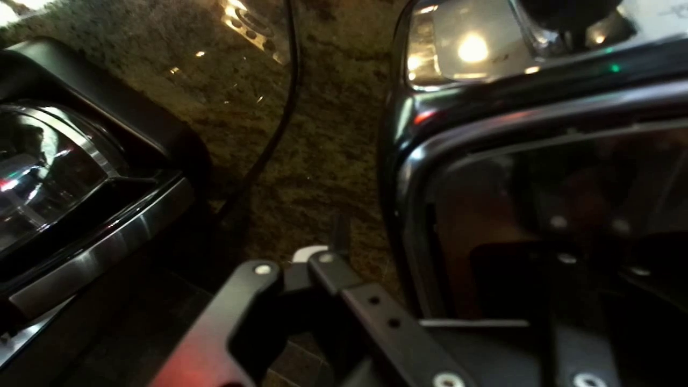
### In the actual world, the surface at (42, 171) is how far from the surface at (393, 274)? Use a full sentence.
Going straight from the surface at (42, 171) to the surface at (393, 274) covers 33.3 cm.

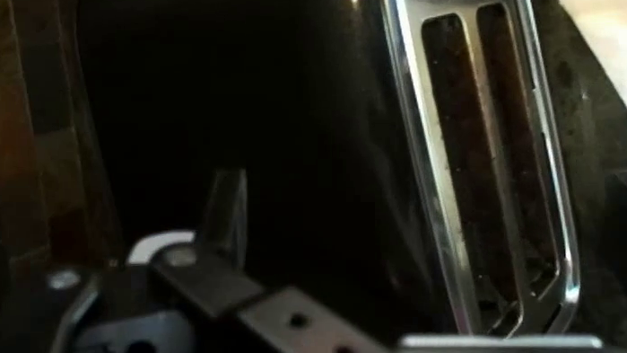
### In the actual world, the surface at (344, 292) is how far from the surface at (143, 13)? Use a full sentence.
Going straight from the surface at (344, 292) to the surface at (143, 13) covers 14.8 cm.

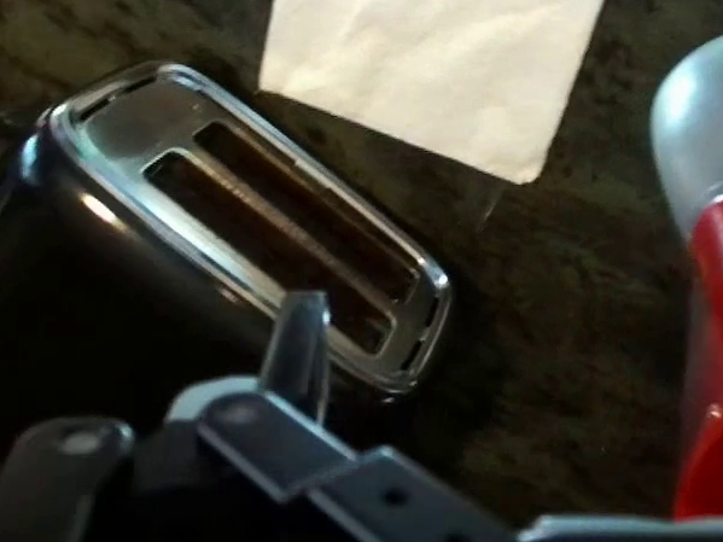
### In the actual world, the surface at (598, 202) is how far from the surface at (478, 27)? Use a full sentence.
Going straight from the surface at (598, 202) to the surface at (478, 27) covers 11.4 cm.

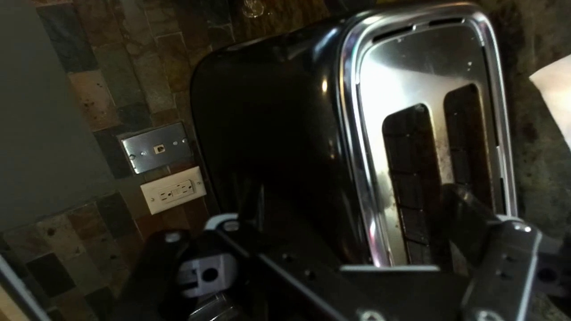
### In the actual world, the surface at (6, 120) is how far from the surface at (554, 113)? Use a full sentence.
Going straight from the surface at (6, 120) to the surface at (554, 113) covers 67.4 cm.

